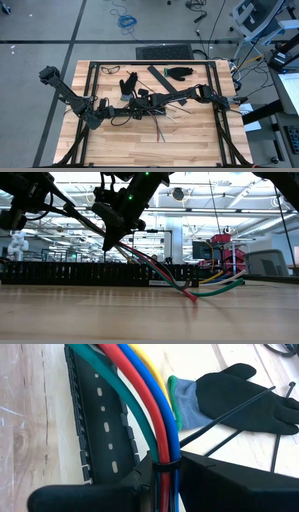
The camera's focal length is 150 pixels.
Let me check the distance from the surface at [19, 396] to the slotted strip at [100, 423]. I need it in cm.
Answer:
~10.2 cm
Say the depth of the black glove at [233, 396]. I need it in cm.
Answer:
~22.2 cm
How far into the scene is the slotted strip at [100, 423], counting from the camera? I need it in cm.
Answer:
~18.8 cm
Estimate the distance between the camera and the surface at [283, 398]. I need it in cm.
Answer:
~23.7 cm
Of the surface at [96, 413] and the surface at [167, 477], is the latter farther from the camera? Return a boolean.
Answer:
false
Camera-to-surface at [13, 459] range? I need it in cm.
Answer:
~16.2 cm
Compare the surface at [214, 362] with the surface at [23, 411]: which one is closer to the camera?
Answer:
the surface at [23, 411]
